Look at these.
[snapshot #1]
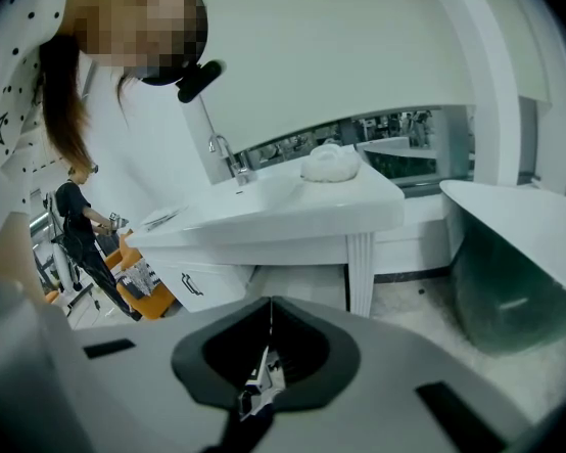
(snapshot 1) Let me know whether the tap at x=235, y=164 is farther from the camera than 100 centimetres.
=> no
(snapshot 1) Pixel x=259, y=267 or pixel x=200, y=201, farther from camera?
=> Comparing pixel x=200, y=201 and pixel x=259, y=267, the more distant object is pixel x=200, y=201.
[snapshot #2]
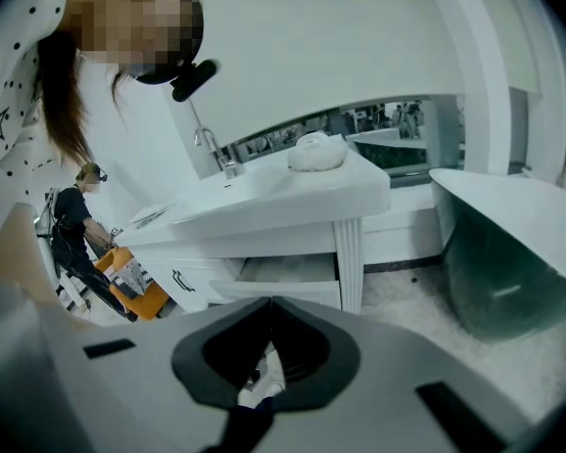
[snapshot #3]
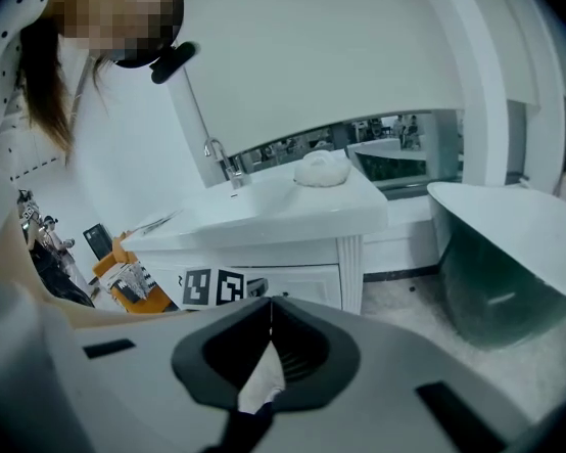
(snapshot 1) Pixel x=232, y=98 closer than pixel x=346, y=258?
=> no
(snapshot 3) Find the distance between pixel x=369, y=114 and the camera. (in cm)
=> Pixel x=369, y=114 sits 59.6 centimetres from the camera.
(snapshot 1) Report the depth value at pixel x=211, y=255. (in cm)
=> Pixel x=211, y=255 appears at a camera distance of 39.6 centimetres.
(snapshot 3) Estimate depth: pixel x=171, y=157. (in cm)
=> As far as I can tell, pixel x=171, y=157 is 75.9 centimetres from the camera.
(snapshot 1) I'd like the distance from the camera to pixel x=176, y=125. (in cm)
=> The distance between the lens and pixel x=176, y=125 is 66.5 centimetres.
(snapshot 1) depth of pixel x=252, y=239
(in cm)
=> The distance from the camera to pixel x=252, y=239 is 26.0 centimetres.
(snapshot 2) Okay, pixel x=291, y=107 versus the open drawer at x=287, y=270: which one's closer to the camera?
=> Checking pixel x=291, y=107 against the open drawer at x=287, y=270, the one with less depth is the open drawer at x=287, y=270.
